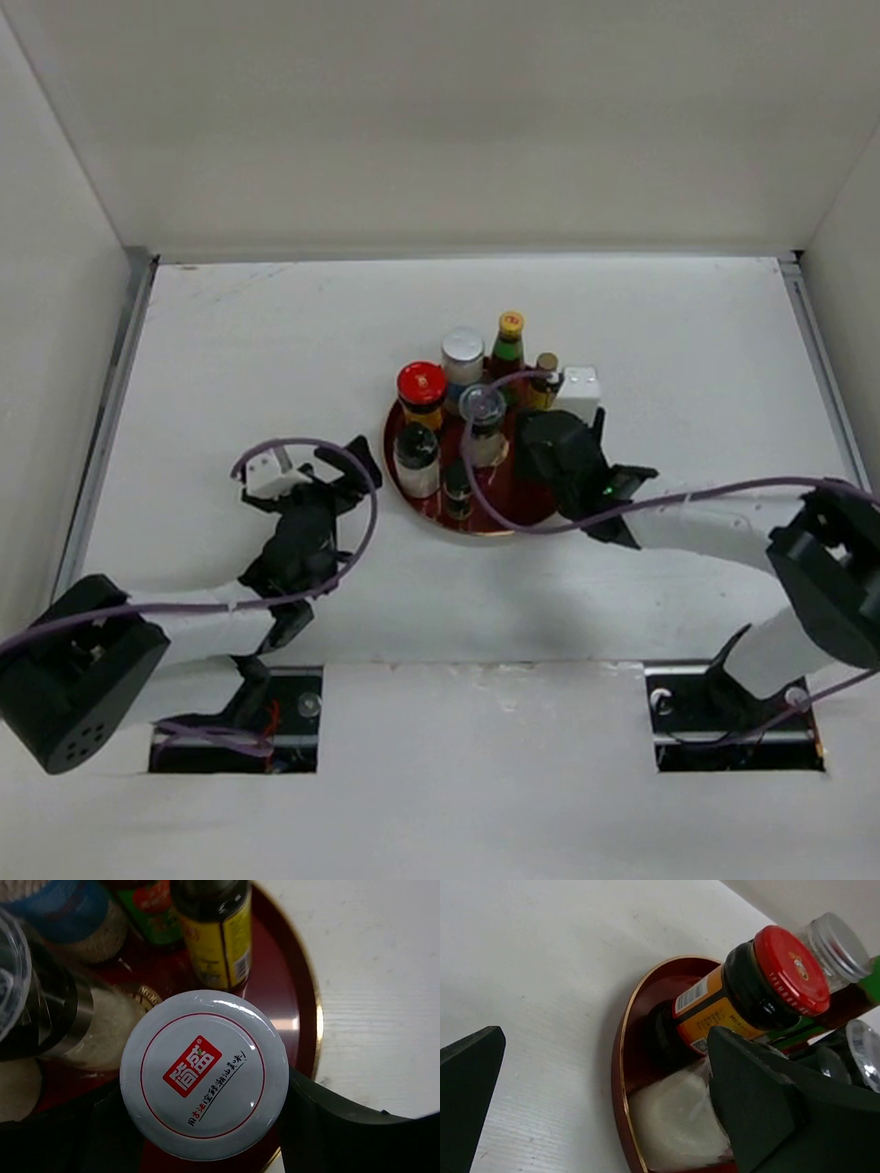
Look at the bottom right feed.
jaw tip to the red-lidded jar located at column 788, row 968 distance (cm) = 13.1
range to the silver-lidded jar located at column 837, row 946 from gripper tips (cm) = 20.2
